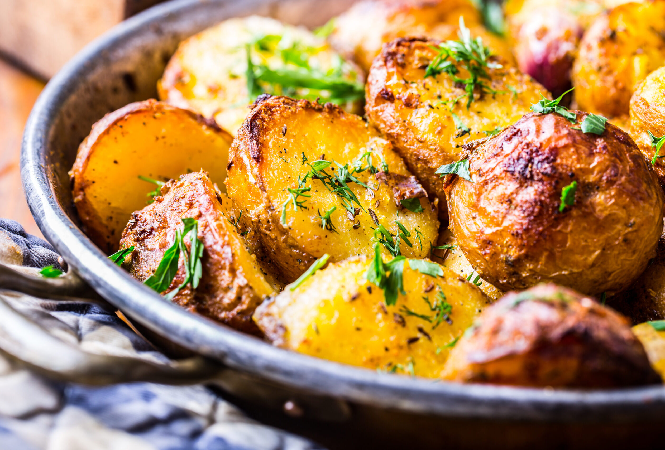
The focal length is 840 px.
- farther item, the parsley leaf at x=554, y=107 vs the potato with red skin at x=550, y=344: The parsley leaf.
- the roasted potato at x=369, y=320 camera range: 20.3 centimetres.
- depth at the point at x=575, y=157: 20.5 centimetres.
- the roasted potato at x=369, y=320 to the potato with red skin at x=550, y=344 dist: 4.8 centimetres.
- depth to the point at x=480, y=353: 17.3 centimetres.
